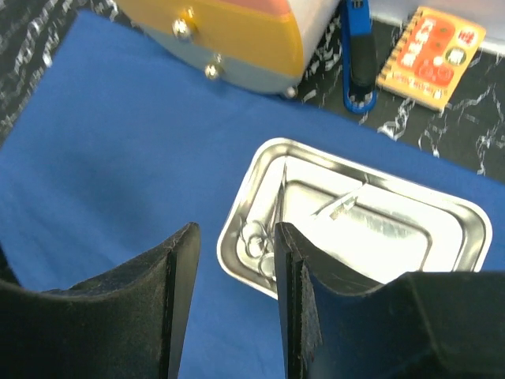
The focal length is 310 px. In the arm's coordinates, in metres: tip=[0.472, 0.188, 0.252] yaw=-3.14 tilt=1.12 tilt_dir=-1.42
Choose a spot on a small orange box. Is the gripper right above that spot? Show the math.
Small orange box: pixel (430, 55)
Where the gripper would land: (295, 247)
Gap right in the picture ≈ 0.164 m
Gap up in the picture ≈ 0.213 m
Picture right, in the arm's axes = (cos(yaw), sin(yaw)) = (cos(-3.14), sin(-3.14)) = (-1.000, -0.002)
Picture up, in the arm's axes = (-sin(yaw), cos(yaw)) = (0.002, -1.000)
Move = gap right · picture right + gap up · picture up = 0.164 · (-1.000, -0.002) + 0.213 · (0.002, -1.000) = (-0.164, -0.213) m
New position = tip + move = (0.472, 0.188) + (-0.164, -0.213) = (0.308, -0.025) m
Distance to move = √((-0.164)² + (-0.213)²) = 0.269 m
Lined up (within 0.02 m)? 0.269 ≥ 0.02, so no
